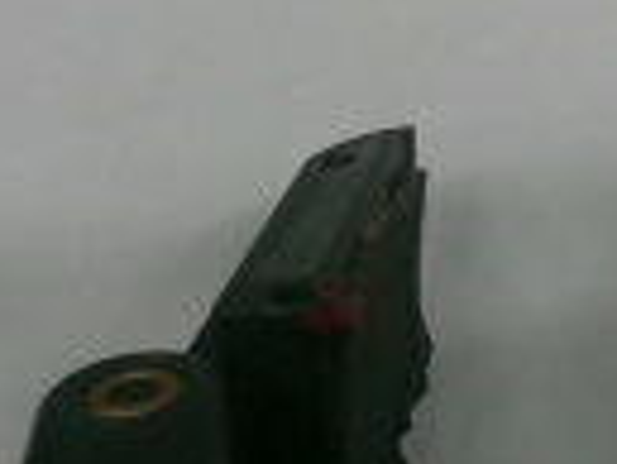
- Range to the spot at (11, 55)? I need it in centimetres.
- 15.2 centimetres
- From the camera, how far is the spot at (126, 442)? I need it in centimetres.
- 6.5 centimetres
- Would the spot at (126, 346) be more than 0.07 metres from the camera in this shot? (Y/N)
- Y
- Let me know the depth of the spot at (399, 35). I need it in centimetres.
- 14.2 centimetres
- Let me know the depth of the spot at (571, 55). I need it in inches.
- 5.3 inches
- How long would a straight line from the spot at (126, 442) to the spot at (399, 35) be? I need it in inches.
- 3.5 inches
